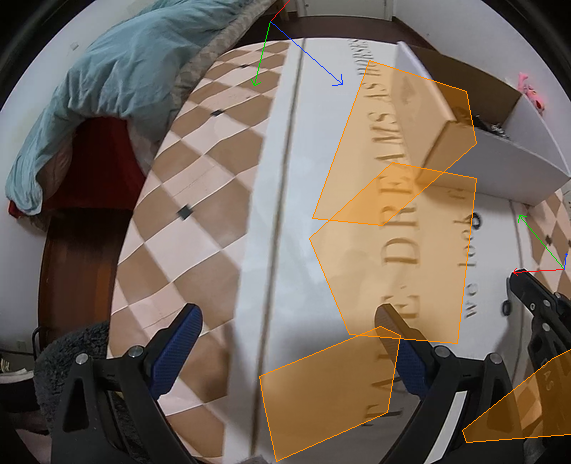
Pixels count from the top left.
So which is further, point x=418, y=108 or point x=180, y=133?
point x=180, y=133
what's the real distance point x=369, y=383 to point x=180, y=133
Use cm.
29.4
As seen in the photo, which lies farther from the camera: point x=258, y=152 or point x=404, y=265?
point x=258, y=152
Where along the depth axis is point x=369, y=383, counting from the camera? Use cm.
11.3
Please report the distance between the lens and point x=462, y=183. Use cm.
13.1
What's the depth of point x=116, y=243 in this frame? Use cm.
72.0
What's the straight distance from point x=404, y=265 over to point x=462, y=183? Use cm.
9.0
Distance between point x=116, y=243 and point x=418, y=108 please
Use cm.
101.8
